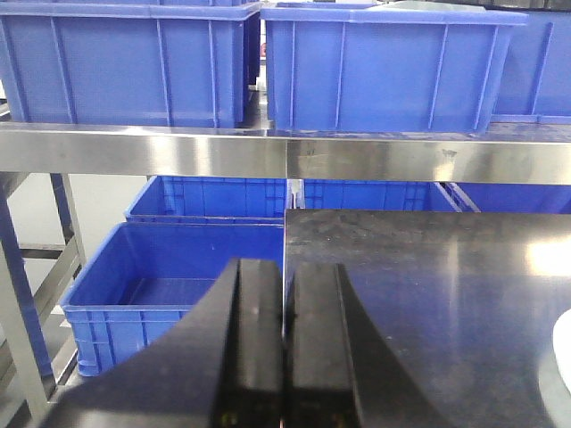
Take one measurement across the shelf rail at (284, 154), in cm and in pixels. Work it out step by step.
Physical size: about 5.7 cm
Edges: (284, 178), (285, 137)
Size in pixels = sqrt((285 - 284)^2 + (178 - 137)^2) = 41 px
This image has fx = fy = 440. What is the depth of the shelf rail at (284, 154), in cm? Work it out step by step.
Distance from the camera = focal length * physical size / size in pixels = 440 * 5.7 / 41 = 61.2 cm
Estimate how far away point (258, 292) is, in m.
0.105
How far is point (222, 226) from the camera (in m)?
1.105
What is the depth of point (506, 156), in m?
0.578
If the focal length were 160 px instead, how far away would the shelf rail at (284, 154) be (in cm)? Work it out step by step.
Distance from the camera = focal length * physical size / size in pixels = 160 * 5.7 / 41 = 22.2 cm
